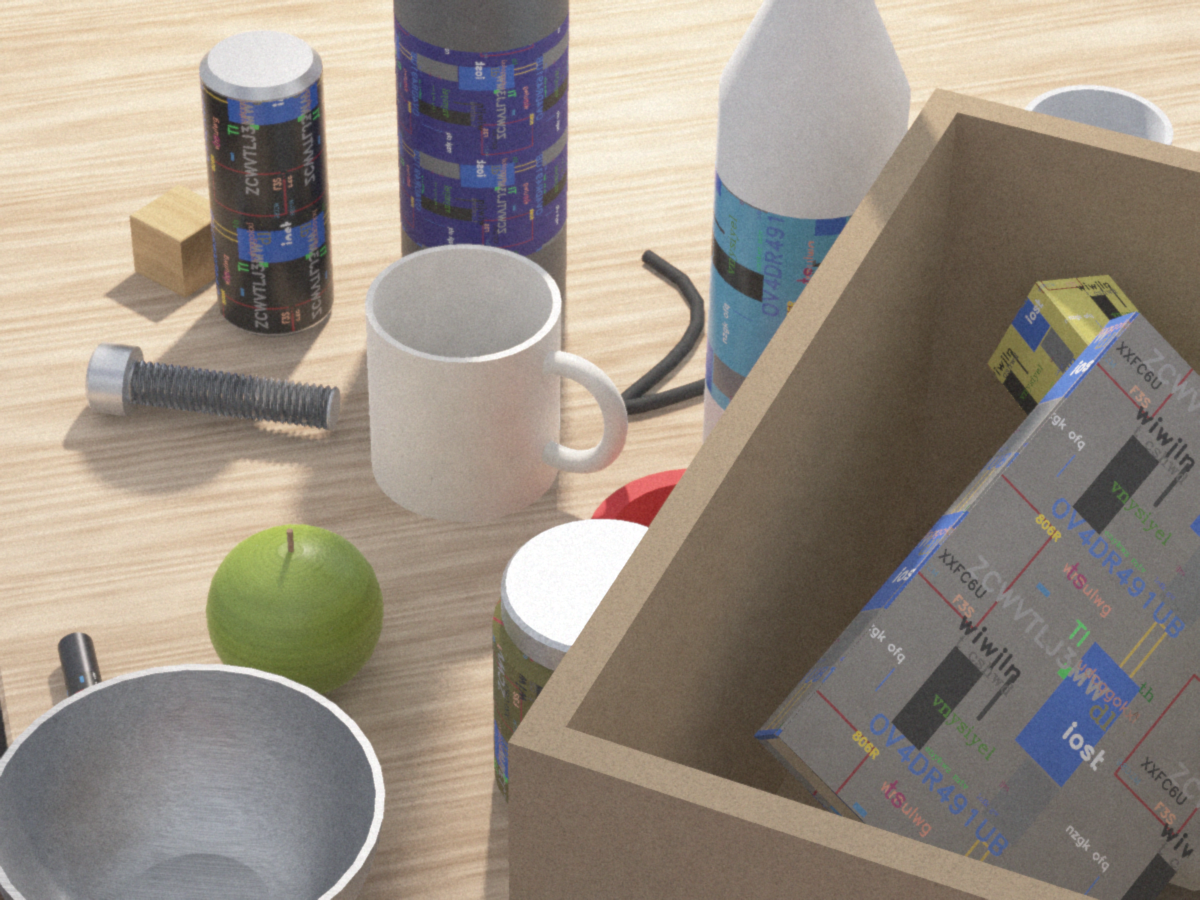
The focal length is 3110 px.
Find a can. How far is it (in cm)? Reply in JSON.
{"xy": [268, 182], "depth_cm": 134.3}
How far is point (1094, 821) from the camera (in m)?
1.045
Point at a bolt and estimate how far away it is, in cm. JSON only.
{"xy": [202, 390], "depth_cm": 134.0}
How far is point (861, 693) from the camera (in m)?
1.023
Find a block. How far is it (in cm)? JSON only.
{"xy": [174, 241], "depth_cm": 140.6}
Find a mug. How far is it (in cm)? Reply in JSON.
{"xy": [474, 407], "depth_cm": 126.8}
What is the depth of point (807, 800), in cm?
118.2
